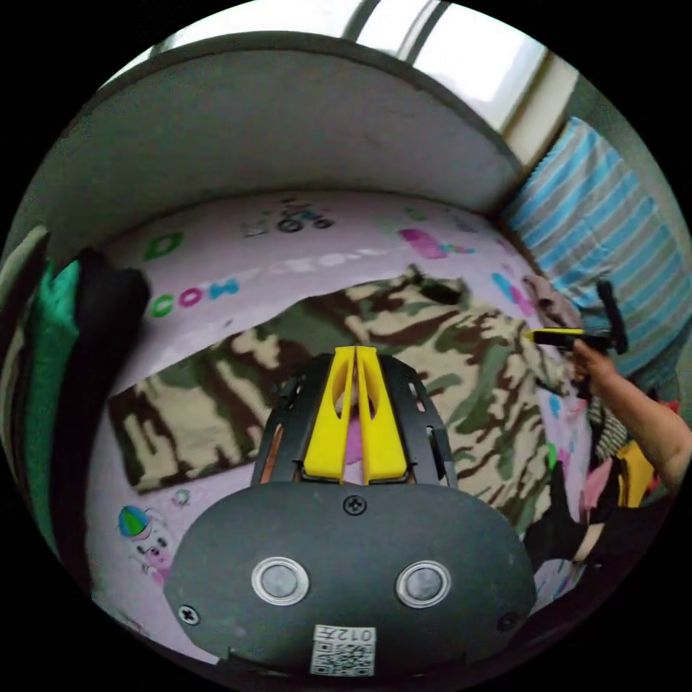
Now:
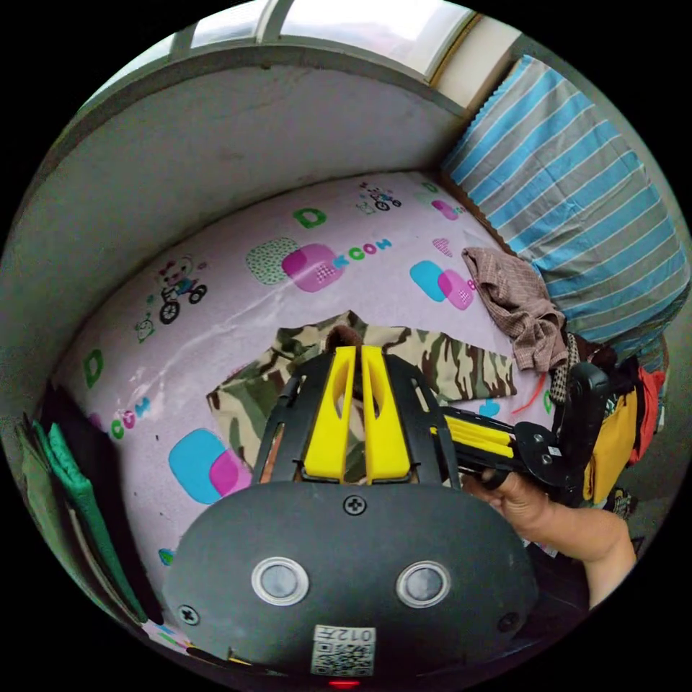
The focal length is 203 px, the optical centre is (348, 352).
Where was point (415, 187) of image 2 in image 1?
[482, 225]
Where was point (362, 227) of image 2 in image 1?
[453, 235]
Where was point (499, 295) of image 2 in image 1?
[554, 311]
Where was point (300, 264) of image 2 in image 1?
[413, 238]
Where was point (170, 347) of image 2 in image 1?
[286, 248]
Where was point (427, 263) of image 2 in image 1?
[501, 275]
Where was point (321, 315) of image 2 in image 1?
[435, 275]
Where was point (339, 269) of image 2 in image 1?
[443, 253]
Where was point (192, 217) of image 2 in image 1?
[321, 175]
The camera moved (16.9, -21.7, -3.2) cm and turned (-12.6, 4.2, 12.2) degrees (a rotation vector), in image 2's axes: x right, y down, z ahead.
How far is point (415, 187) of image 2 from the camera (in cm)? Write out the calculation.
Same point in image 1: (482, 225)
Lens distortion: too large to triangulate
Depth by eye ≈ 67.7 cm
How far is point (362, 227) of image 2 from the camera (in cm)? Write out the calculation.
Same point in image 1: (453, 235)
Lens distortion: too large to triangulate
Depth by eye ≈ 50.8 cm
